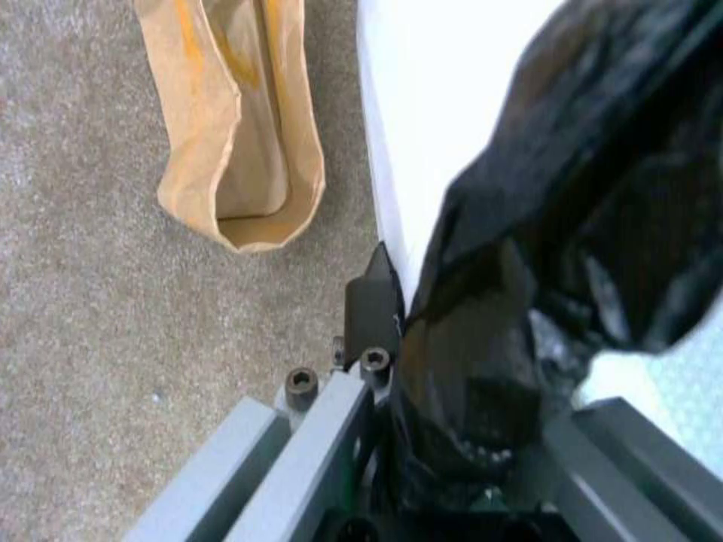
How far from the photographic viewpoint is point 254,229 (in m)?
0.24

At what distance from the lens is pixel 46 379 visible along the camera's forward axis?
9.33 inches

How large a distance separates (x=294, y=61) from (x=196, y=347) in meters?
0.17

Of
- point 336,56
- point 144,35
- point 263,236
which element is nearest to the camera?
point 263,236

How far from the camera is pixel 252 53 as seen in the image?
264 mm

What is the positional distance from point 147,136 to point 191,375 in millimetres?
131

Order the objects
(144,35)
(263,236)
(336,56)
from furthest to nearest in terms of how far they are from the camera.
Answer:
(336,56)
(144,35)
(263,236)

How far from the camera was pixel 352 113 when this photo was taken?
0.31m

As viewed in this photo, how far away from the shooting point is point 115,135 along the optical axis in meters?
0.25

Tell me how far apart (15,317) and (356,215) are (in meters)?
0.24

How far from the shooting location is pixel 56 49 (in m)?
0.24

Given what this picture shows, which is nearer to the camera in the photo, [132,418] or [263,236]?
[263,236]

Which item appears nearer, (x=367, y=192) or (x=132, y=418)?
(x=132, y=418)

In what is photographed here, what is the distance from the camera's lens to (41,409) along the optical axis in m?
0.24

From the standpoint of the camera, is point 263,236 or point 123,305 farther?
point 123,305

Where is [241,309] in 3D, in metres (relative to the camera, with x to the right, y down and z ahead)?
(-0.090, 0.022, 0.279)

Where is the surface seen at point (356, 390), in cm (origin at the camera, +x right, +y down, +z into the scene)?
(-0.1, 2.1, 8.4)

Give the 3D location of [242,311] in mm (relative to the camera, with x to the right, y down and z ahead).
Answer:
(-89, 23, 279)

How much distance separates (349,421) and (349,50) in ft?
0.92

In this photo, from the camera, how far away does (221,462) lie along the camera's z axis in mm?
69

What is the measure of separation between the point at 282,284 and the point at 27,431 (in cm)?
17.7

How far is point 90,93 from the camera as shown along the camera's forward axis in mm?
244

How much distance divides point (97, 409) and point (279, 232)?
157 mm
